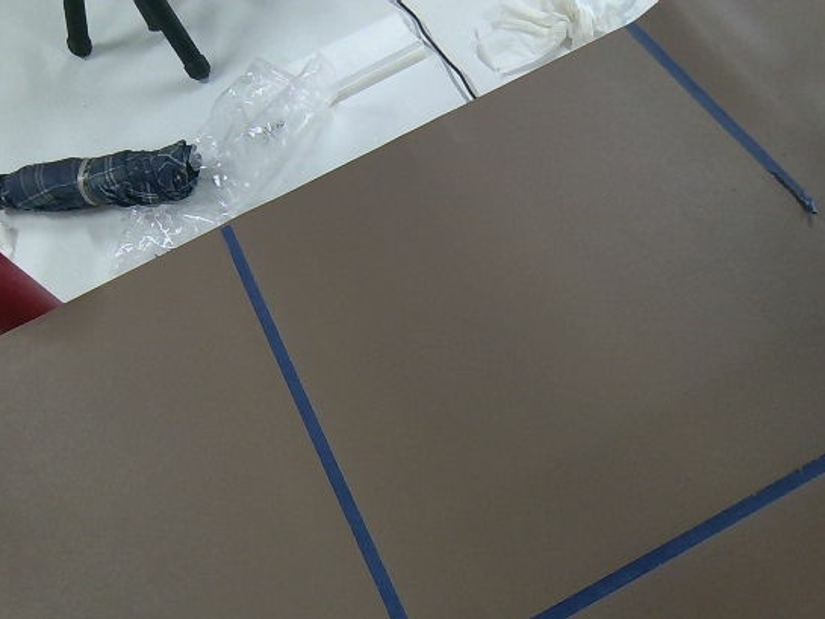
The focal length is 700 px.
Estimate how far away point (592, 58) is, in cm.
61.3
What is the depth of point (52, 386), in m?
0.554
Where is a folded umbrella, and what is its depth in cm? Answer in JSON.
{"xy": [94, 179], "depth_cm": 71.9}
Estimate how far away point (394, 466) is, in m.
0.485
